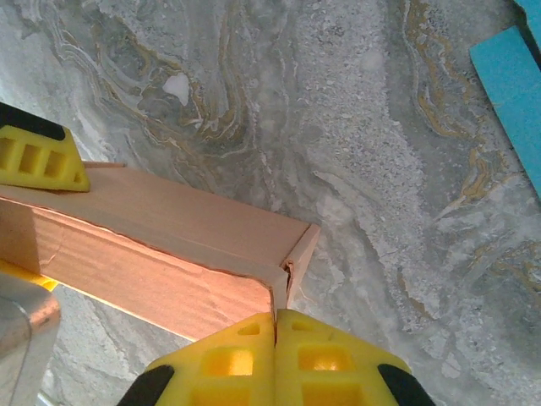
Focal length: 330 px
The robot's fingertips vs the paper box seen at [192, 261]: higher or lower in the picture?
lower
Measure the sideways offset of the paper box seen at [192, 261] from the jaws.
2.6 cm to the left
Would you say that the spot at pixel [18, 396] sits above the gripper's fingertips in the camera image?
no
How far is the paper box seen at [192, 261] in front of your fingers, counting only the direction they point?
1.8 cm
